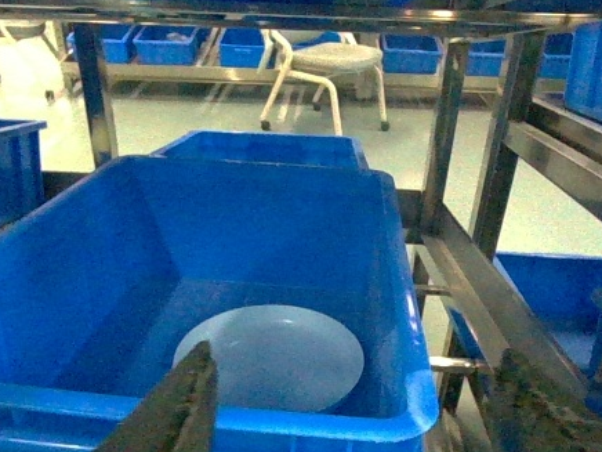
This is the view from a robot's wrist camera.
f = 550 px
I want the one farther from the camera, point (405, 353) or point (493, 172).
point (493, 172)
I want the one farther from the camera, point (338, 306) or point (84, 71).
point (84, 71)
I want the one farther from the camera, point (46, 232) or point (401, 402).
point (46, 232)
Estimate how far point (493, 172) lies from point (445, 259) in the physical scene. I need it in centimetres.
20.0 centimeters
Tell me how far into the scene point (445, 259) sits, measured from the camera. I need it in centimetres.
96.0 centimeters
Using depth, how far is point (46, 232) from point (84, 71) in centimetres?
63.4 centimeters
